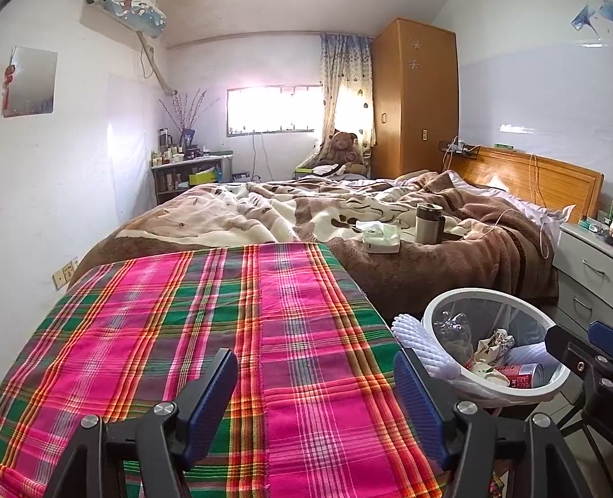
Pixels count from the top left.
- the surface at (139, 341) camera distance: 0.3 m
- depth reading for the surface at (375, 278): 0.7 m
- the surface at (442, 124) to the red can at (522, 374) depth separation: 1.7 m
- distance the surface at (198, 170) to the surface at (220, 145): 0.4 m
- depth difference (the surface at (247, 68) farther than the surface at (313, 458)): 2.2 m
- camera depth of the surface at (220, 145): 2.6 m
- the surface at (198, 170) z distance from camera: 2.4 m
